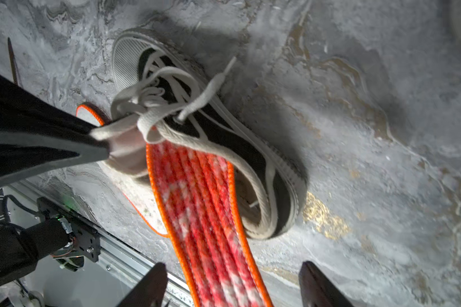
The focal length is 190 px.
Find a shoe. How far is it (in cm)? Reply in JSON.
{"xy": [167, 102], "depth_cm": 14.0}
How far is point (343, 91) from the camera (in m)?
0.16
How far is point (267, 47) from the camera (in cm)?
17.7
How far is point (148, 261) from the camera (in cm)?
33.3
